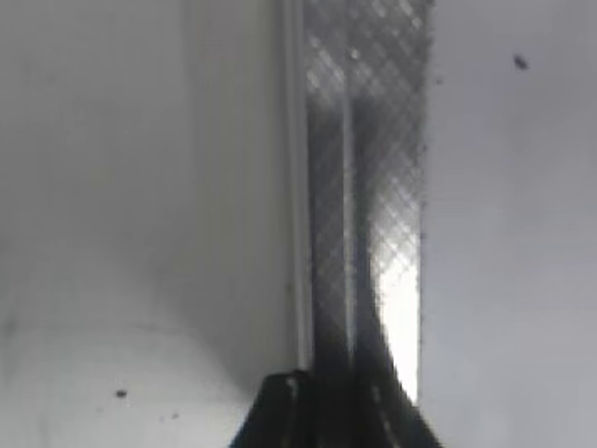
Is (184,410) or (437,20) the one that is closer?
(437,20)

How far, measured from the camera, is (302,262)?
109 millimetres

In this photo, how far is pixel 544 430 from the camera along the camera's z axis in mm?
123

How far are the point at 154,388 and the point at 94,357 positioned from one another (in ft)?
0.033

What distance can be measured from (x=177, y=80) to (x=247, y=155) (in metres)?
0.013

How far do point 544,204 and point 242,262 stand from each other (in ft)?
0.135

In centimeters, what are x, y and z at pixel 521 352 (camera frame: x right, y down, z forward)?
(3.2, 1.8, 11.7)

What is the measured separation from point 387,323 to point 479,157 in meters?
0.026

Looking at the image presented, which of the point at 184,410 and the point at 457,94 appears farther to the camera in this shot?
the point at 184,410

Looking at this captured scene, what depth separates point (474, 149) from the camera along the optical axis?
105 mm

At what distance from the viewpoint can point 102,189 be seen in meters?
0.110

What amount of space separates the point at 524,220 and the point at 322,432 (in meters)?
0.040

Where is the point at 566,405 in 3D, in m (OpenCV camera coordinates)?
(0.040, 0.027, 0.122)

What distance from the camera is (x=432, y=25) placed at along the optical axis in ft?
0.325

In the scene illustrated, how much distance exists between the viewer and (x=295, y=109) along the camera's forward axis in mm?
101

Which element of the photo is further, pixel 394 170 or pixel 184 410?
pixel 184 410

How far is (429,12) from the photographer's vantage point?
9.8 cm

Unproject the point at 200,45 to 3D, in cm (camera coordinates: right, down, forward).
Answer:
(-1.2, -2.2, 10.0)

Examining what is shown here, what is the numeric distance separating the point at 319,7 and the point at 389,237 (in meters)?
0.031

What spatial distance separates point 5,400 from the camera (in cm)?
12.0

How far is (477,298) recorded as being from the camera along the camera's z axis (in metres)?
0.113
